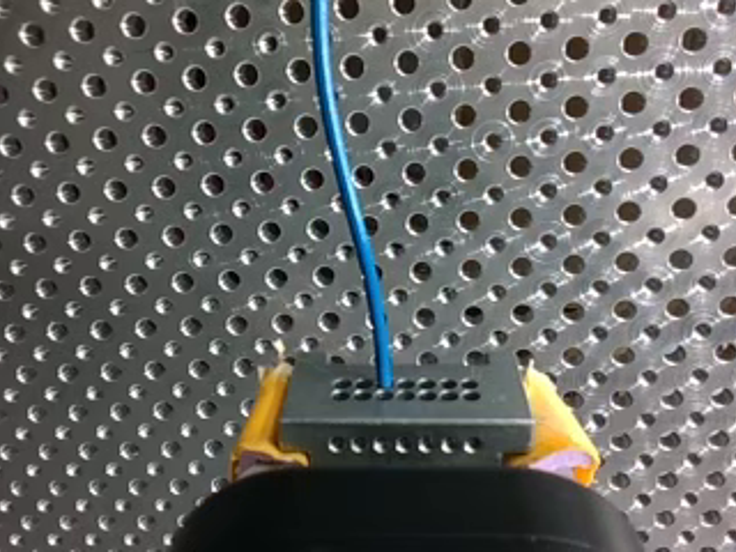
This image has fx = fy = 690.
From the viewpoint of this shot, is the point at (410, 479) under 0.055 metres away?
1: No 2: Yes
1
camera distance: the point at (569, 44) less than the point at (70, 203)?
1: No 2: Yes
2
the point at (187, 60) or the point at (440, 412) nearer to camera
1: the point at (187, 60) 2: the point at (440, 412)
2
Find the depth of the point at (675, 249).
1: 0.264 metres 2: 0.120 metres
1
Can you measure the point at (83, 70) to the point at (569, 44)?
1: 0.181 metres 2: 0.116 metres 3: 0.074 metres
1
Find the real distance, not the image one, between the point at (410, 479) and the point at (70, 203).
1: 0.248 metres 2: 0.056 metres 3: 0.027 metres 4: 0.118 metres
1
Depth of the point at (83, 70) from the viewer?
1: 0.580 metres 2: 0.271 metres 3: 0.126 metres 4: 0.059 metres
2
